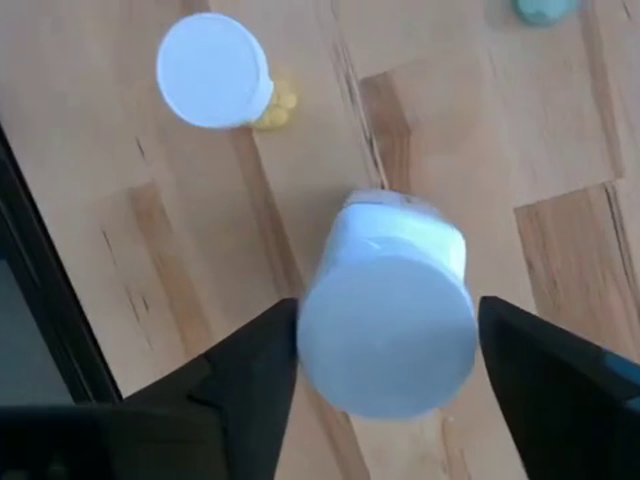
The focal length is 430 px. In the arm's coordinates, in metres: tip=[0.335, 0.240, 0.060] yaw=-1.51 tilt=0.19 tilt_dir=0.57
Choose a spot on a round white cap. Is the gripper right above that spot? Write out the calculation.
Round white cap: at (387, 331)
Where the gripper would land: (398, 315)
Gap right in the picture ≈ -0.003 m
Gap up in the picture ≈ 0.004 m
Picture right, in the arm's axes = (cos(yaw), sin(yaw)) = (cos(-1.51), sin(-1.51)) = (0.061, -0.998)
Picture up, in the arm's axes = (-sin(yaw), cos(yaw)) = (0.998, 0.061)
Move = gap right × picture right + gap up × picture up = -0.003 × (0.061, -0.998) + 0.004 × (0.998, 0.061) = (0.004, 0.003) m
Target = tip + move = (0.335, 0.240) + (0.004, 0.003) = (0.339, 0.243) m
Length of the move = √(0.004² + 0.003²) = 0.005 m
Lined up (within 0.02 m)? 0.005 < 0.02, so yes
